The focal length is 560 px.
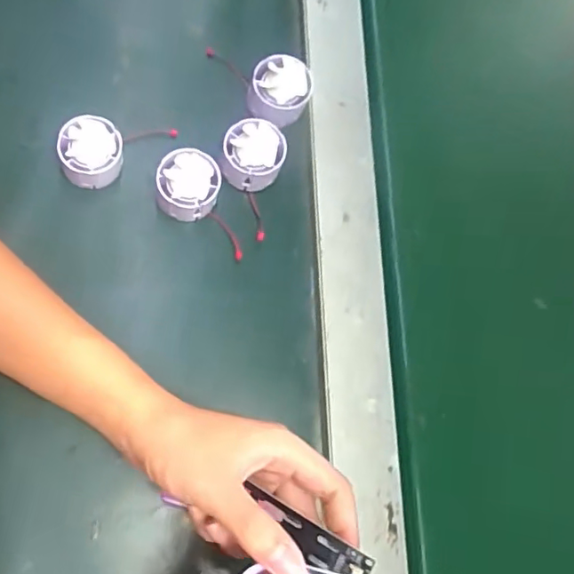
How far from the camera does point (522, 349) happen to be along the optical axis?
843 mm

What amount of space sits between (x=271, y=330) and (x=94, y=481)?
165 mm

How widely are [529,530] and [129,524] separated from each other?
0.322m

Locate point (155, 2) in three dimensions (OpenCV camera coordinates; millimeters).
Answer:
(-116, -240, 470)

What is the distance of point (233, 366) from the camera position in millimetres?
411

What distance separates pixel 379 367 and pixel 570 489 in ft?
0.681

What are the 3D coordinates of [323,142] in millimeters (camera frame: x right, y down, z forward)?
(22, -114, 469)

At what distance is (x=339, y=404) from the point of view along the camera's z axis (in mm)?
411

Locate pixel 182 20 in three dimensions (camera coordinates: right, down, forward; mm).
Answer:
(-94, -223, 474)

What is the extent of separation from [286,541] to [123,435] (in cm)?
10.8

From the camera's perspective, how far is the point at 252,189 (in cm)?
43.5

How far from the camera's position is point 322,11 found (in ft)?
1.620

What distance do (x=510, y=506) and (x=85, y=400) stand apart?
36.5cm

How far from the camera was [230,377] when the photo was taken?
0.408 metres

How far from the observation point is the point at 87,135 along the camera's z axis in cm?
38.6

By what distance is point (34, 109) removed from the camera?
41.0cm

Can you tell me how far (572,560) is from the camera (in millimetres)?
477

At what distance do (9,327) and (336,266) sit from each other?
0.241 m
